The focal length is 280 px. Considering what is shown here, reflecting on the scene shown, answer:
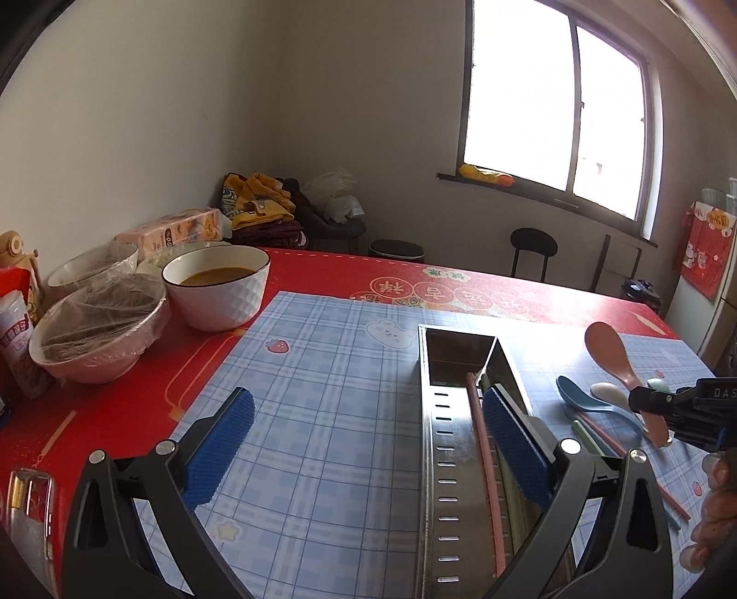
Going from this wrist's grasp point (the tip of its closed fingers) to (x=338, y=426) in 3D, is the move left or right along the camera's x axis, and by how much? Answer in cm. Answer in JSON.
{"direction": "left", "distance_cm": 2.3}

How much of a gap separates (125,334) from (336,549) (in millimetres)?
235

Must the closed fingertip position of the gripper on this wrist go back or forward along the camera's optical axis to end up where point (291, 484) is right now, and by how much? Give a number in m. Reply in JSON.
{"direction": "forward", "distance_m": 0.034}

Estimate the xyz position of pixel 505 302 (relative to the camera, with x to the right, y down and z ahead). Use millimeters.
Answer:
(248, -7, 462)

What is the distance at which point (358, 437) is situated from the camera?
209 millimetres

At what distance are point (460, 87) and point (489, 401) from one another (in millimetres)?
1357

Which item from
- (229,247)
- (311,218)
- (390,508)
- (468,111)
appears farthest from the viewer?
(468,111)

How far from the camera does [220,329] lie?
0.306 meters

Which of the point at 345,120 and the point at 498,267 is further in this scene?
the point at 498,267

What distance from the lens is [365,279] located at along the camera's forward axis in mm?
488

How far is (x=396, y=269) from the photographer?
1.795 feet

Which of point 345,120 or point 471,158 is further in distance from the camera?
point 471,158

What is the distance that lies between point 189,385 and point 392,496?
20.9cm

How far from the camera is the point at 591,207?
3.781 feet

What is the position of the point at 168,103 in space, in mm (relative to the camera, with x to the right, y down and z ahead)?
(-496, -509, 439)

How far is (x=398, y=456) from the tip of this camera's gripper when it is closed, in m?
0.105

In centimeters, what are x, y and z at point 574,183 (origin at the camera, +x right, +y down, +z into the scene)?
(115.0, -68.0, 114.4)

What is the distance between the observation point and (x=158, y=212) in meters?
0.547

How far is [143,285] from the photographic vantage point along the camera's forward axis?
252 mm

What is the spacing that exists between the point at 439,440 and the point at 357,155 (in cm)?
118.6

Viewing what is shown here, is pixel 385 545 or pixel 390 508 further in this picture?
pixel 390 508

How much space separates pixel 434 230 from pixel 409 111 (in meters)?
0.559

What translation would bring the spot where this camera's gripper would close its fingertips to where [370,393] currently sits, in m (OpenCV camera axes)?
(0.004, 0.046, 0.124)

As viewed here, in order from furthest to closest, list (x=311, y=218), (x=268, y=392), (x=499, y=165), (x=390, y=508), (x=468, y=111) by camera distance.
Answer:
(x=499, y=165), (x=468, y=111), (x=311, y=218), (x=268, y=392), (x=390, y=508)

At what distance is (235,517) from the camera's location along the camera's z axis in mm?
132

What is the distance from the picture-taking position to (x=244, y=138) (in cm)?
86.0

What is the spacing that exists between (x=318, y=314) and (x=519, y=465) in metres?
0.327
